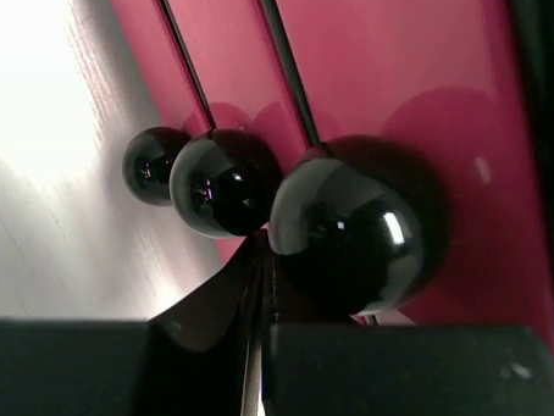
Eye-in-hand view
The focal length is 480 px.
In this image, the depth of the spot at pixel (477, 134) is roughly 6.7 cm.
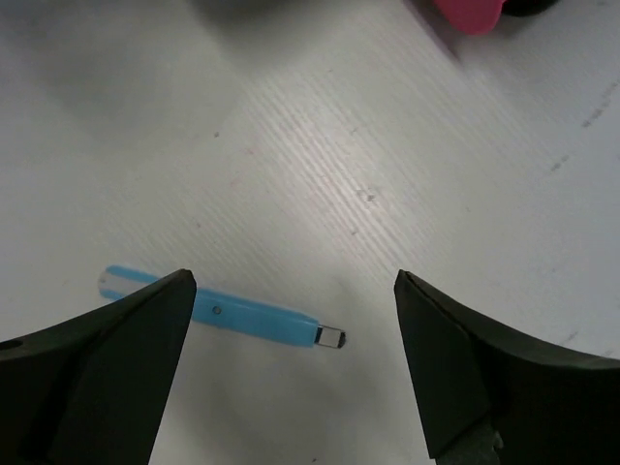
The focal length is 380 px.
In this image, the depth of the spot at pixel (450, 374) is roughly 9.4 cm.
